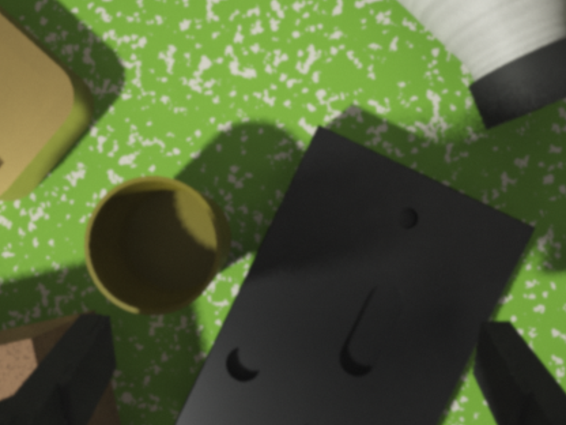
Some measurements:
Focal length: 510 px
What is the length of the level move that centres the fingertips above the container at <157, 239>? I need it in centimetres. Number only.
4.6
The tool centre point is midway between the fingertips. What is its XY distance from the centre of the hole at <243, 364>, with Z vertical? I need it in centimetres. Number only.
2.2
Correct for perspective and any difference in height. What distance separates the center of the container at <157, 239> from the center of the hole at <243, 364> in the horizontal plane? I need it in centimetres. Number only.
4.3
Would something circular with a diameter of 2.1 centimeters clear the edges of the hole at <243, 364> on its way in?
No
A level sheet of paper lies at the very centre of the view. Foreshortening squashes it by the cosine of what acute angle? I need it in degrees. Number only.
5
